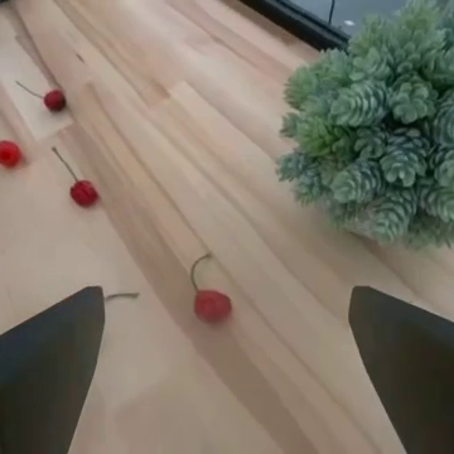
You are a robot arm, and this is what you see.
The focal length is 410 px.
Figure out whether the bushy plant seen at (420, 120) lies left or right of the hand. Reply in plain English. My answer: right.
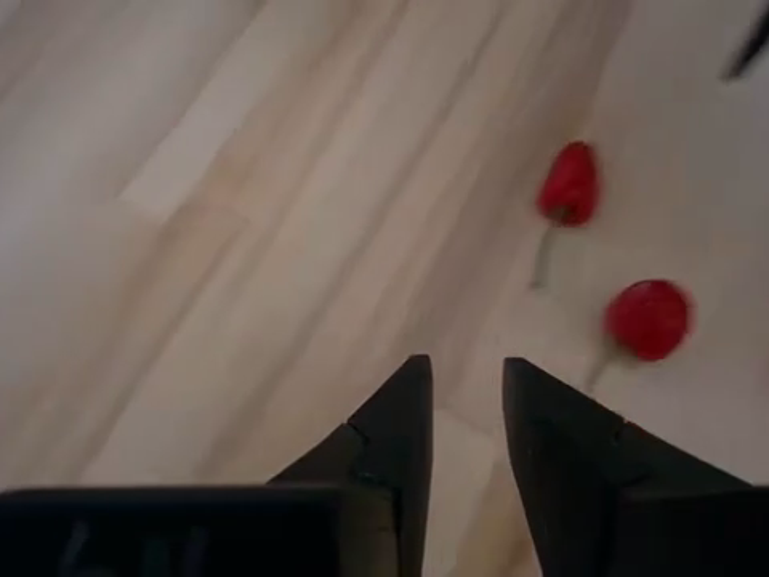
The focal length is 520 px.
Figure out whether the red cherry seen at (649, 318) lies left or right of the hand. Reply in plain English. My answer: right.
